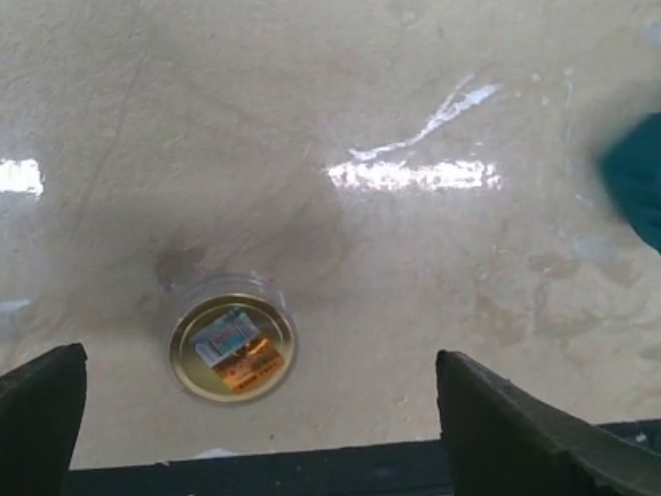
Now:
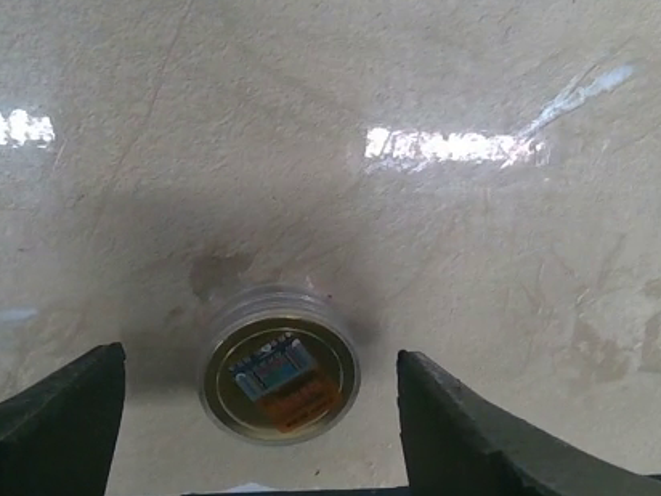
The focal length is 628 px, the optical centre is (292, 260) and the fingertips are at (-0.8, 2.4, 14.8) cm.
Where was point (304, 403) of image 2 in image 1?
[252, 367]
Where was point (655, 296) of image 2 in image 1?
[538, 270]
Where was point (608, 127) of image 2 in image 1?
[482, 134]
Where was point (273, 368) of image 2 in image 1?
[225, 337]
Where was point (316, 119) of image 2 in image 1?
[249, 136]
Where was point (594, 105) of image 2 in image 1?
[468, 116]
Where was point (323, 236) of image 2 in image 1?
[261, 230]
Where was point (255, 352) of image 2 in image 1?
[210, 324]
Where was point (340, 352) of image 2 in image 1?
[280, 323]
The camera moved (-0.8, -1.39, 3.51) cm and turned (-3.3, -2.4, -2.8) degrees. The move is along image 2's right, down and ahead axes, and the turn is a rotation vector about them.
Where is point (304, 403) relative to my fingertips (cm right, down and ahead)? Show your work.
Same point in image 1: (252, 367)
Lens distortion: small
Without the rotation = (252, 367) rotated by (3.3, 2.4, 2.8) degrees = (274, 329)
Shift in y = 329 - 403 = -74 px
Pixels from centre = 329 - 260 = 69 px
Depth = (focal length * move down - pixels from centre * move ahead) / shift = (628 * (-1.39) - 69 * 3.51) / (-74) = (-872.92 - 242.19) / (-74) = -1115.11 / (-74) = 15.1 cm
Right of the camera = (x - centre x) * depth / focal length = (304 - 292) * 15.1 / 628 = 0.3 cm
Down from the camera = (y - centre y) * depth / focal length = (403 - 260) * 15.1 / 628 = 3.4 cm
Offset = (right, down, depth) - fingertips = (0.3, 3.4, 15.1) - (-0.8, 2.4, 14.8) = (1.1, 1.0, 0.3) cm
If I closed now, would that point be between the fingertips? yes
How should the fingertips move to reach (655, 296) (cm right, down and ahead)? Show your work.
Same point in image 1: (538, 270)
Lens distortion: small
Without the rotation = (538, 270) rotated by (3.3, 2.4, 2.8) degrees = (569, 247)
Shift in x = 569 - 655 = -86 px
Pixels from centre = 569 - 292 = 277 px
Depth = (focal length * move right - pixels from centre * move ahead) / shift = (628 * (-0.8) - 277 * 3.51) / (-86) = (-502.4 - 972.27) / (-86) = -1474.67 / (-86) = 17.1 cm
Right of the camera = (x - centre x) * depth / focal length = (655 - 292) * 17.1 / 628 = 9.9 cm
Down from the camera = (y - centre y) * depth / focal length = (296 - 260) * 17.1 / 628 = 1.0 cm
Offset = (right, down, depth) - fingertips = (9.9, 1.0, 17.1) - (-0.8, 2.4, 14.8) = (10.7, -1.4, 2.3) cm
If I closed now, would that point be between the fingertips? no
